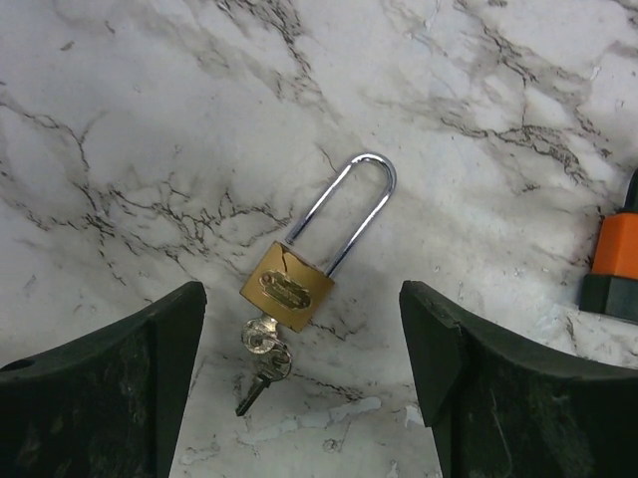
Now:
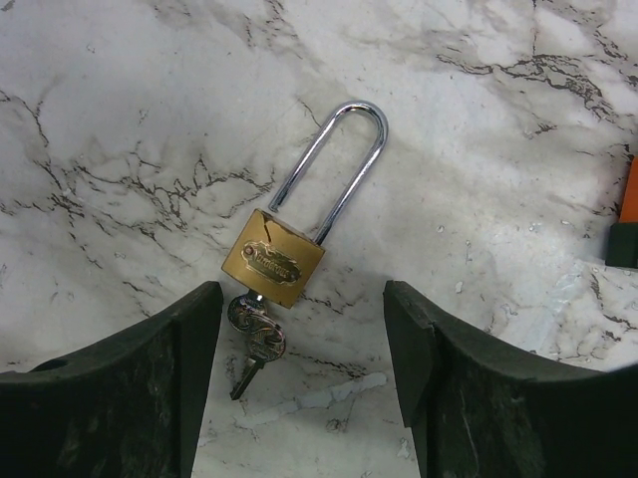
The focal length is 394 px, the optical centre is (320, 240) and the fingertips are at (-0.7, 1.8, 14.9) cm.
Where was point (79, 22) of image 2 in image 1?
[128, 65]
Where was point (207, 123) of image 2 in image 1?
[235, 161]
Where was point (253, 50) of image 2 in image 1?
[282, 101]
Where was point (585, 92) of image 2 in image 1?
[565, 159]
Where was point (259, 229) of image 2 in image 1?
[277, 259]
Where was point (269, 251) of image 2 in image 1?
[285, 279]
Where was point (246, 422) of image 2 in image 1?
[248, 438]
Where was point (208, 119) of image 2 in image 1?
[237, 158]
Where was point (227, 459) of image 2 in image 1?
[227, 473]
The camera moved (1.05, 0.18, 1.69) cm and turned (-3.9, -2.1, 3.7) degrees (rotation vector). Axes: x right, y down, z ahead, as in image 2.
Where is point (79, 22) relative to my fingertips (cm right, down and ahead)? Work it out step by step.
Match in image 1: (128, 65)
Lens distortion: small
Without the rotation = (128, 65) rotated by (3.9, 2.1, -3.7) degrees = (128, 48)
Disparity in x = 128 - 79 = 49 px
Pixels from centre = 128 - 320 = -192 px
Depth = (focal length * move right - pixels from centre * move ahead) / disparity = (394 * 1.05 - (-192) * 1.69) / 49 = (413.7 - (-324.48)) / 49 = 738.18 / 49 = 15.1 cm
Right of the camera ≈ -9.4 cm
Down from the camera ≈ -8.5 cm
Offset = (right, down, depth) - fingertips = (-9.4, -8.5, 15.1) - (-0.7, 1.8, 14.9) = (-8.7, -10.3, 0.2) cm
Would the fingertips close on that exact spot? no
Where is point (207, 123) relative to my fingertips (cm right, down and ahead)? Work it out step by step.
Match in image 1: (235, 161)
Lens distortion: small
Without the rotation = (235, 161) rotated by (3.9, 2.1, -3.7) degrees = (243, 139)
Disparity in x = 243 - 207 = 36 px
Pixels from centre = 243 - 320 = -77 px
Depth = (focal length * move right - pixels from centre * move ahead) / disparity = (394 * 1.05 - (-77) * 1.69) / 36 = (413.7 - (-130.13)) / 36 = 543.83 / 36 = 15.1 cm
Right of the camera = (x - centre x) * depth / focal length = (207 - 320) * 15.1 / 394 = -4.3 cm
Down from the camera = (y - centre y) * depth / focal length = (123 - 240) * 15.1 / 394 = -4.5 cm
Offset = (right, down, depth) - fingertips = (-4.3, -4.5, 15.1) - (-0.7, 1.8, 14.9) = (-3.6, -6.3, 0.2) cm
Would the fingertips close on that exact spot? no
